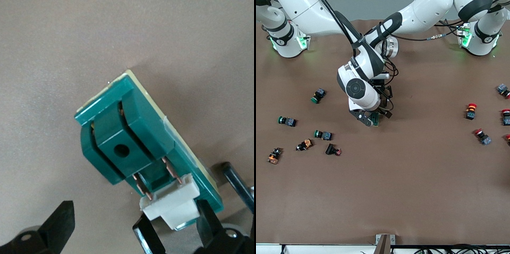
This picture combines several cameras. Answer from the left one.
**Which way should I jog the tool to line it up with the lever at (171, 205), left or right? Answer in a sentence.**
The lateral correction needed for the lever at (171, 205) is to the right.

